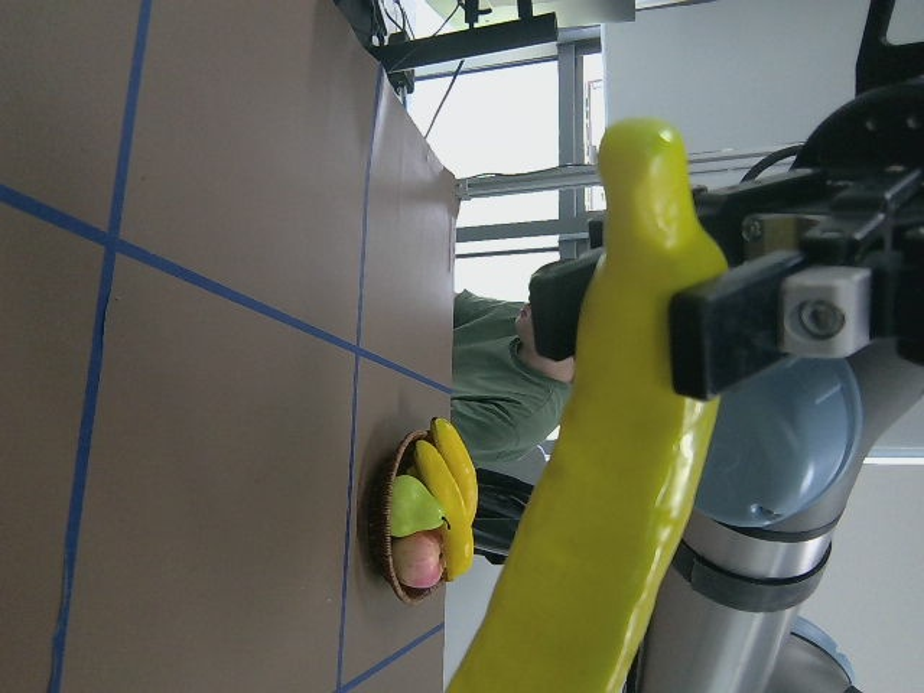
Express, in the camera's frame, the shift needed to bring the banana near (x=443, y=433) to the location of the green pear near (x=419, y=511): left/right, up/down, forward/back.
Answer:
2.8 centimetres to the left, then 8.4 centimetres down, then 10.5 centimetres back
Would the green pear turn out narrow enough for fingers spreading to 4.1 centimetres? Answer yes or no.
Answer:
no
